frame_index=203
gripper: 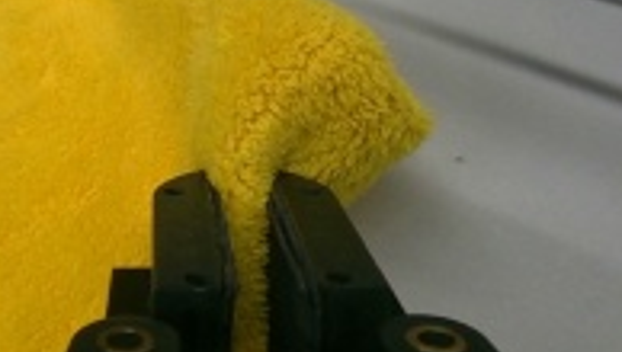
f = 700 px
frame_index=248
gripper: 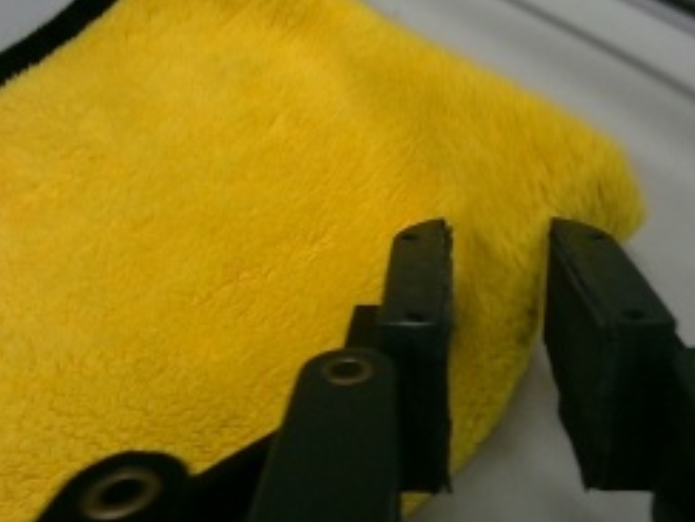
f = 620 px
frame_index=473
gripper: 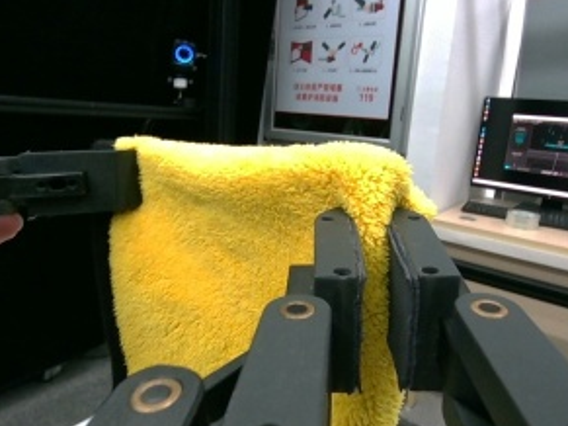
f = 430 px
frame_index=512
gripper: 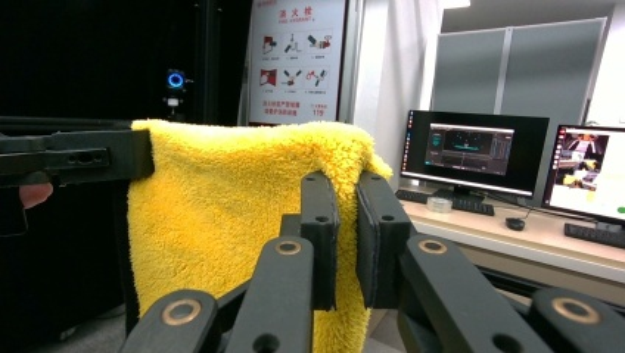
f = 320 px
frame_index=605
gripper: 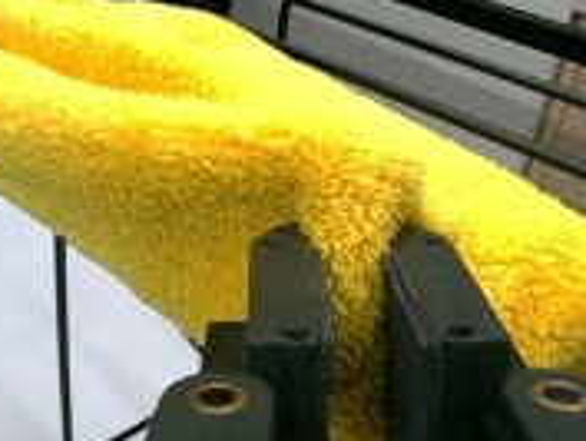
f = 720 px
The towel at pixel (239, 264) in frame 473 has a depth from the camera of 0.146 metres.
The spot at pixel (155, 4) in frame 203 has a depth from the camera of 0.145 metres.
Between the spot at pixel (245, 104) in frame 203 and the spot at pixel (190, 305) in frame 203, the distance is 0.041 metres.
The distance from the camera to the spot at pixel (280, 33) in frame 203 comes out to 0.113 metres.
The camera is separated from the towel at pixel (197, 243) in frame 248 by 0.120 metres.
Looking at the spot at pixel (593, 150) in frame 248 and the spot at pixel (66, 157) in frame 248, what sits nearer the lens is the spot at pixel (593, 150) in frame 248.
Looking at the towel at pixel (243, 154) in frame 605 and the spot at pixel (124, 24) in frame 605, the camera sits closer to the towel at pixel (243, 154) in frame 605.
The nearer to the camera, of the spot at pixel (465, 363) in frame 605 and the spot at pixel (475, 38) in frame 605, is the spot at pixel (465, 363) in frame 605.
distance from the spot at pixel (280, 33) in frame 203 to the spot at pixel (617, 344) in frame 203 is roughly 0.070 metres
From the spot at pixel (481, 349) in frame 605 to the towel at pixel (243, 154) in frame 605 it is 0.051 metres.
